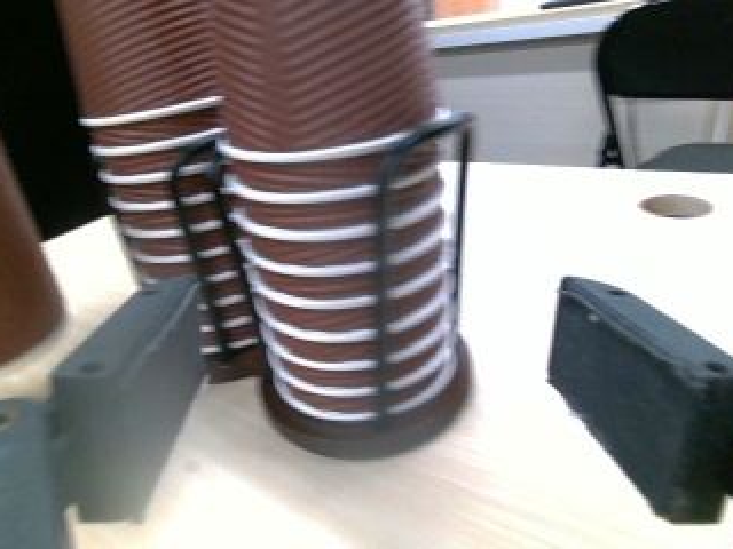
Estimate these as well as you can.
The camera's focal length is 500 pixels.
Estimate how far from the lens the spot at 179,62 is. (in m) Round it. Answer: The camera is 0.22 metres from the spot at 179,62.
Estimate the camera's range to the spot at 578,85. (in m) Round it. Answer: Depth: 1.45 metres.
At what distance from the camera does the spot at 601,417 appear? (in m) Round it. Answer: It's about 0.09 metres away.
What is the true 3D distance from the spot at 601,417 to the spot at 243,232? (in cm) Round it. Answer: About 15 centimetres, straight-line.
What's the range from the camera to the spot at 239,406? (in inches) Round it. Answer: Somewhere near 10 inches.
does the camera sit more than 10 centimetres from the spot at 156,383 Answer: Nope
